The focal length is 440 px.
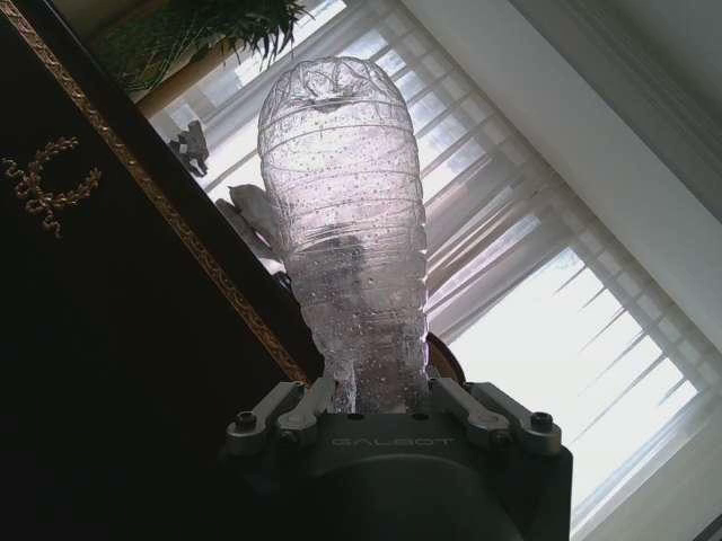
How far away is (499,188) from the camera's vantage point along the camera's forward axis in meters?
2.71

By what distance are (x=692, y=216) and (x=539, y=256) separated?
35.05 inches

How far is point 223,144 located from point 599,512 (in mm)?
3119

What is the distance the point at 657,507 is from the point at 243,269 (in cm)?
225.2

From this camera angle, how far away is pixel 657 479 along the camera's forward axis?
6.521ft

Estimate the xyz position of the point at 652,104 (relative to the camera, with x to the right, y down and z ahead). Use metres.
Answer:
(1.209, -0.693, 1.779)

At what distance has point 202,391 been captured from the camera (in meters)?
0.37

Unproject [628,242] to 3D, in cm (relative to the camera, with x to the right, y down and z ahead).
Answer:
(152.1, -17.3, 243.8)

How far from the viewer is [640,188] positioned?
2013mm

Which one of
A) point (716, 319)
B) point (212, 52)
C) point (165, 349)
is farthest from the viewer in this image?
point (212, 52)

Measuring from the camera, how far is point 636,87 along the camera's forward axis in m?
1.79

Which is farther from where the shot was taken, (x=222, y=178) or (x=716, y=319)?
(x=222, y=178)

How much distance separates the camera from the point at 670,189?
6.050 feet

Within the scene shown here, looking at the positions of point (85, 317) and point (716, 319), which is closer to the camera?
point (85, 317)

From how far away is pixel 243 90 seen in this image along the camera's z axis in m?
2.80

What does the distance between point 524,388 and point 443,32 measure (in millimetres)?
2125

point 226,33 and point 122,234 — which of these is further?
point 226,33

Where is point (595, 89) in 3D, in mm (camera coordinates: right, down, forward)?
(995, -769, 1818)

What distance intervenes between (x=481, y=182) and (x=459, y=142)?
0.930ft

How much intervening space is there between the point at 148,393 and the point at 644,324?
2944 millimetres

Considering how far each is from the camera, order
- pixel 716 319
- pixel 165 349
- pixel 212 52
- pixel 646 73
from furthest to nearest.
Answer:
pixel 212 52, pixel 716 319, pixel 646 73, pixel 165 349

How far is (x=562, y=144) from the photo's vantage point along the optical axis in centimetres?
231.2

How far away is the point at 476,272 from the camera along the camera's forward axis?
8.734ft
